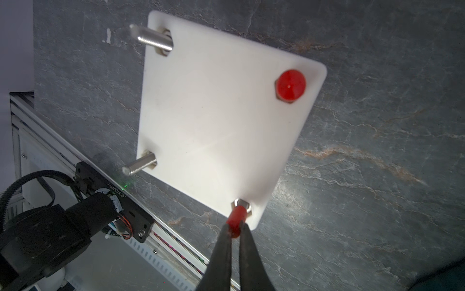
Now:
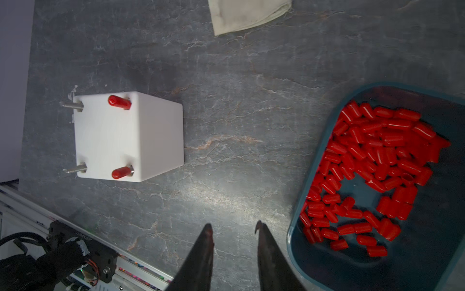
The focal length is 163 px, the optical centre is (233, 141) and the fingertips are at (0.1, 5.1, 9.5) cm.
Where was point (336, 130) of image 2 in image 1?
out of view
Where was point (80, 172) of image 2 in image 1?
[146, 167]
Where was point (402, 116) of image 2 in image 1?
out of view
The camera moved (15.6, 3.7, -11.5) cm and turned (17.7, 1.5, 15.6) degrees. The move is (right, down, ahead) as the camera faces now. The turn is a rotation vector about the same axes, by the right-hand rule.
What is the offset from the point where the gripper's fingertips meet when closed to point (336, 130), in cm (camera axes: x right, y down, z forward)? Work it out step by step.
Same point in image 1: out of view, so can't triangulate
Depth ~ 23.8 cm
Right of the camera = (x - centre x) * depth / focal length = (336 - 233) * 23.8 / 163 = 15.0 cm
Down from the camera = (y - centre y) * depth / focal length = (130 - 141) * 23.8 / 163 = -1.6 cm
Offset = (right, down, depth) - fingertips = (15.0, -1.6, 23.8) - (0.1, 5.1, 9.5) = (14.9, -6.7, 14.3) cm
Would the fingertips close on that exact spot? no
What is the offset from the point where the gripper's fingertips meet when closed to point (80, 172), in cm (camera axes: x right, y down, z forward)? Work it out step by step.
Same point in image 1: (146, 167)
Lens distortion: small
Without the rotation = (146, 167) rotated by (-17.7, -1.5, -15.6) degrees = (148, 251)
Disparity in y = 251 - 172 = 79 px
Pixels from centre = 251 - 141 = 110 px
Depth = (focal length * move down - pixels from centre * move ahead) / disparity = (163 * 3.7 - 110 * (-11.5)) / 79 = (603.1 - (-1265)) / 79 = 1868.1 / 79 = 23.6 cm
Right of the camera ~ -22.2 cm
Down from the camera ~ 4.1 cm
Offset = (right, down, depth) - fingertips = (-22.2, 4.1, 23.6) - (0.1, 5.1, 9.5) = (-22.3, -1.0, 14.1) cm
Would the fingertips close on that exact spot? no
